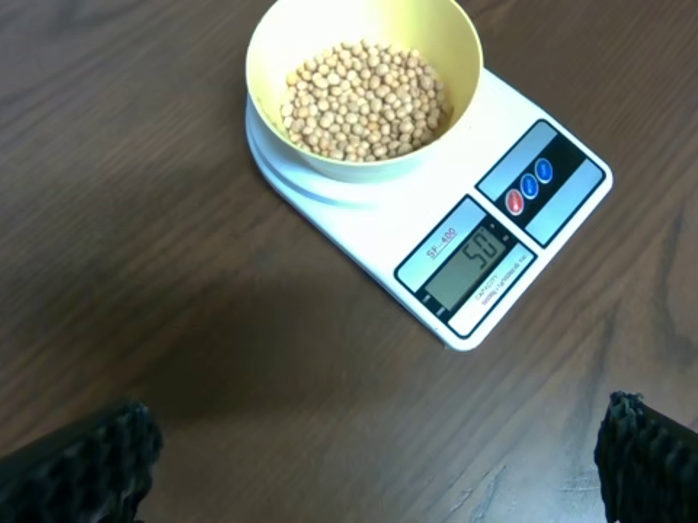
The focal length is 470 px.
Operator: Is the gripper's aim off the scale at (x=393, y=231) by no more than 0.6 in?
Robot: Nope.
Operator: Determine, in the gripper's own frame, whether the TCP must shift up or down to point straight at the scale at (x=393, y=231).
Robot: Go down.
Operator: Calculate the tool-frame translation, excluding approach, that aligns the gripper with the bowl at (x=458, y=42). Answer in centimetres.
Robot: Move the gripper 4.2 cm to the right and 6.7 cm up.
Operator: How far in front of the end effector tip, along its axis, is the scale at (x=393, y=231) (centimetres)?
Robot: The scale at (x=393, y=231) is 18.0 cm ahead.
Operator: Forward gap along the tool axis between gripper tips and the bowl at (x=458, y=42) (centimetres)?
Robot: Approximately 20.8 cm.
